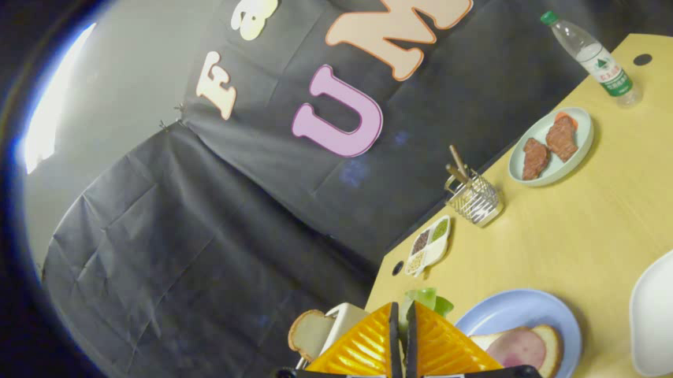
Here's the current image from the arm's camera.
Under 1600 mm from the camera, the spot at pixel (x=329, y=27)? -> Yes
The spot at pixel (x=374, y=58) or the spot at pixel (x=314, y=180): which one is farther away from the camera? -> The spot at pixel (x=314, y=180)
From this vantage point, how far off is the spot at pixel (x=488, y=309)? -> About 270 mm
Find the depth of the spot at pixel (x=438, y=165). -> About 814 mm
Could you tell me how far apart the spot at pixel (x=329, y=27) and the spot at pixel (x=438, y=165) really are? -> About 671 mm
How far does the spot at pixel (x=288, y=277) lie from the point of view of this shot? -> About 916 mm
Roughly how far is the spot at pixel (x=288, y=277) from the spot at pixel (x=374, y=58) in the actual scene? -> About 913 mm
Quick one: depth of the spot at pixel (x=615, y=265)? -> About 137 mm
